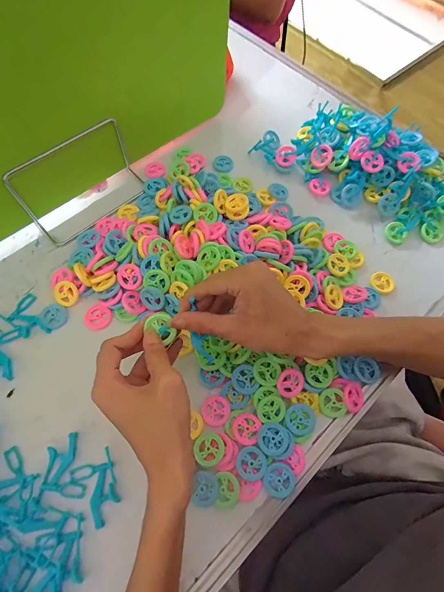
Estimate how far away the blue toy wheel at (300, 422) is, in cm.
32.1
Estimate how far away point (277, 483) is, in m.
0.300
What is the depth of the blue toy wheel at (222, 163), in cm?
47.4
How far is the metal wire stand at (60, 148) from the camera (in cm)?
39.8
